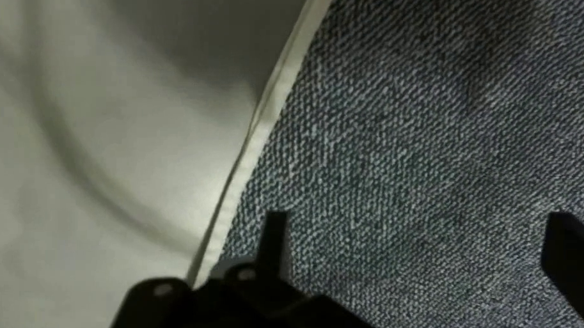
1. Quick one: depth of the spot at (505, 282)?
Roughly 10.0 in
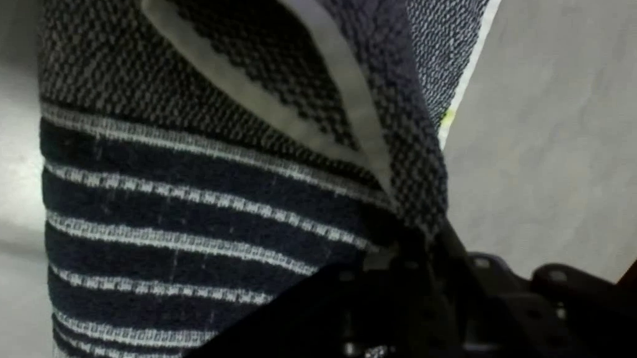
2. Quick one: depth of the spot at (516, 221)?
Roughly 15.0 in
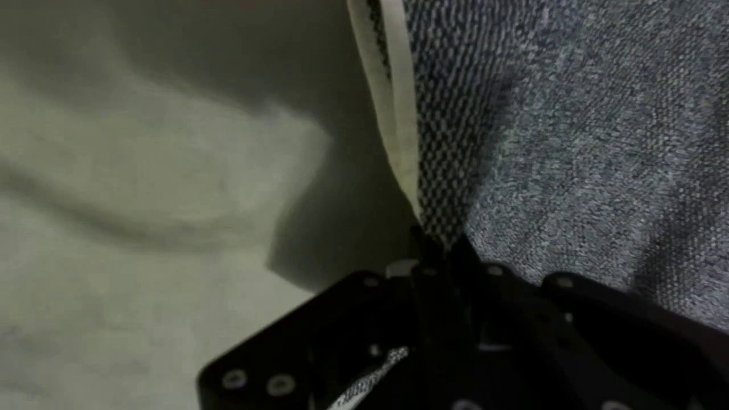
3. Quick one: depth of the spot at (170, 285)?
Roughly 9.4 in
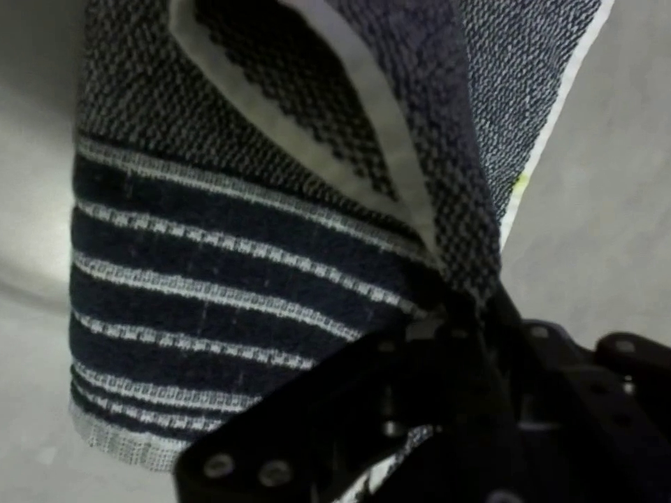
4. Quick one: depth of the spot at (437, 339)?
Roughly 4.9 in
